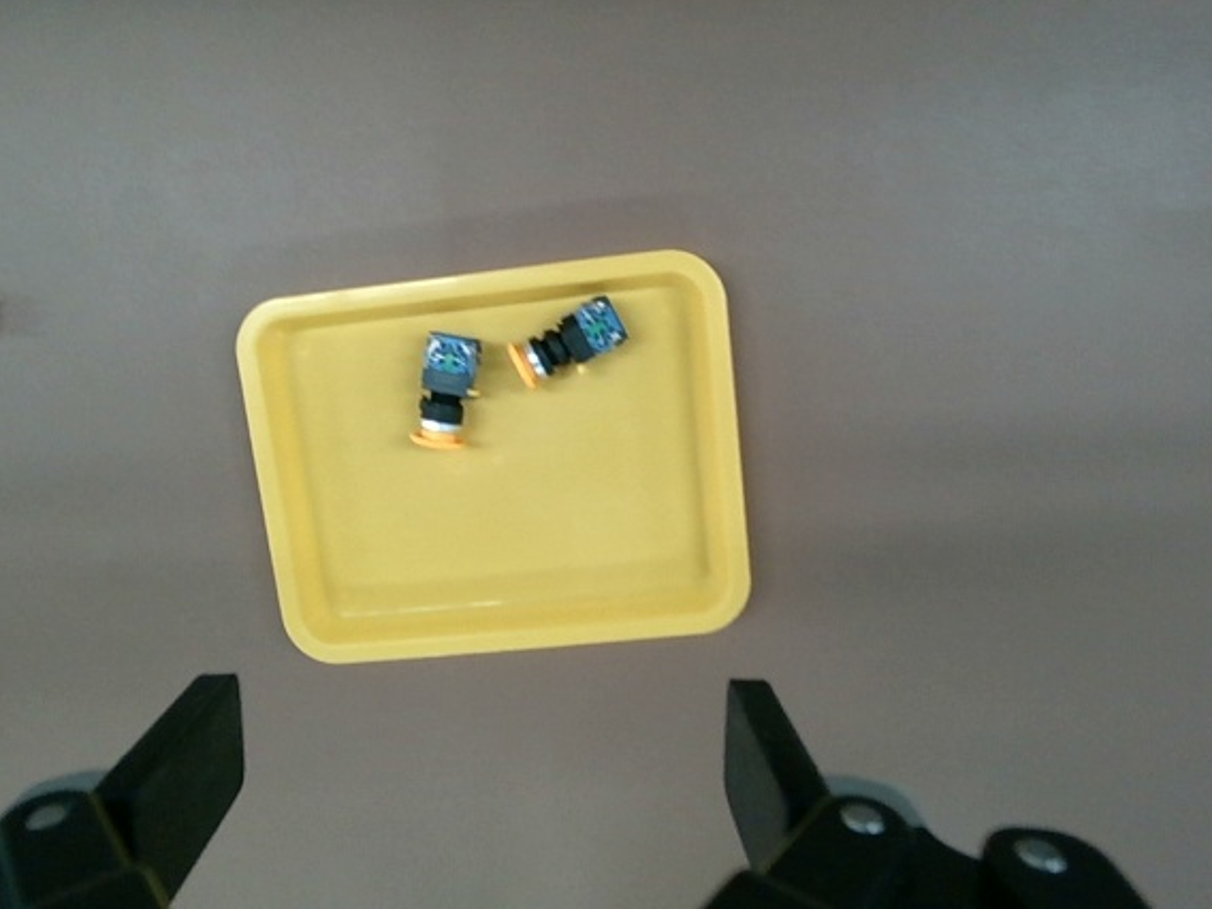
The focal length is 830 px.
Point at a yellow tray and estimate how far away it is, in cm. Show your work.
Location: (587, 515)
Edges: (260, 486), (737, 435)
Apparent size = sqrt((737 - 260)^2 + (486 - 435)^2) = 480 px
Real size ≈ 33.3 cm
Distance = focal length * real size / apparent size = 830 * 33.3 / 480 = 57.6 cm
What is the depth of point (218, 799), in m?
0.140
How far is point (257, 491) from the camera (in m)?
0.611
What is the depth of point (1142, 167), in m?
0.534
